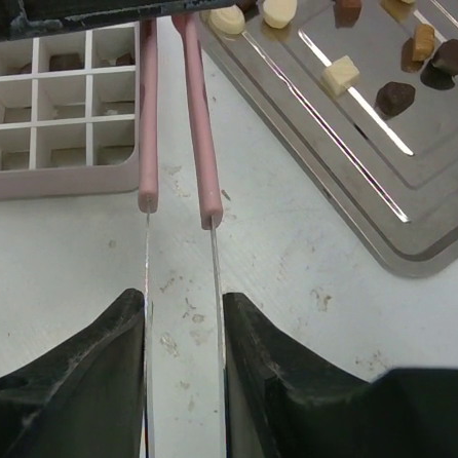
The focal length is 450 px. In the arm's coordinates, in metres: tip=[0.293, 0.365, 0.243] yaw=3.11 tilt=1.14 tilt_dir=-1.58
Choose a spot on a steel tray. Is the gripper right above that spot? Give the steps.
Steel tray: pixel (427, 175)
Spot straight below the gripper: (201, 341)
Gap right in the image: about 0.205 m
Gap up in the image: about 0.146 m
Image right, in the arm's axes = (cos(yaw), sin(yaw)) = (cos(3.11), sin(3.11)) = (-1.000, 0.032)
Image up, in the arm's axes = (-sin(yaw), cos(yaw)) = (-0.032, -1.000)
Move = gap right * image right + gap up * image up = 0.205 * (-1.000, 0.032) + 0.146 * (-0.032, -1.000) = (-0.210, -0.139) m
Goal = tip + move = (0.293, 0.365) + (-0.210, -0.139) = (0.083, 0.226) m
Distance to move = sqrt((-0.210)^2 + (-0.139)^2) = 0.252 m
Lined up (within 0.02 m)? 0.252 >= 0.02, so no
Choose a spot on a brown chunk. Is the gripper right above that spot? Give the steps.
Brown chunk: pixel (424, 33)
Spot straight below the gripper: (201, 341)
Gap right in the image: about 0.211 m
Gap up in the image: about 0.281 m
Image right, in the arm's axes = (cos(yaw), sin(yaw)) = (cos(3.11), sin(3.11)) = (-1.000, 0.032)
Image up, in the arm's axes = (-sin(yaw), cos(yaw)) = (-0.032, -1.000)
Move = gap right * image right + gap up * image up = 0.211 * (-1.000, 0.032) + 0.281 * (-0.032, -1.000) = (-0.220, -0.274) m
Goal = tip + move = (0.293, 0.365) + (-0.220, -0.274) = (0.073, 0.091) m
Distance to move = sqrt((-0.220)^2 + (-0.274)^2) = 0.351 m
Lined up (within 0.02 m)? 0.351 >= 0.02, so no
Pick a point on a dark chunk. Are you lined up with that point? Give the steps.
Dark chunk: pixel (396, 92)
Spot straight below the gripper: (201, 341)
Gap right in the image: about 0.179 m
Gap up in the image: about 0.220 m
Image right, in the arm's axes = (cos(yaw), sin(yaw)) = (cos(3.11), sin(3.11)) = (-1.000, 0.032)
Image up, in the arm's axes = (-sin(yaw), cos(yaw)) = (-0.032, -1.000)
Move = gap right * image right + gap up * image up = 0.179 * (-1.000, 0.032) + 0.220 * (-0.032, -1.000) = (-0.186, -0.214) m
Goal = tip + move = (0.293, 0.365) + (-0.186, -0.214) = (0.107, 0.151) m
Distance to move = sqrt((-0.186)^2 + (-0.214)^2) = 0.284 m
Lined up (within 0.02 m)? 0.284 >= 0.02, so no
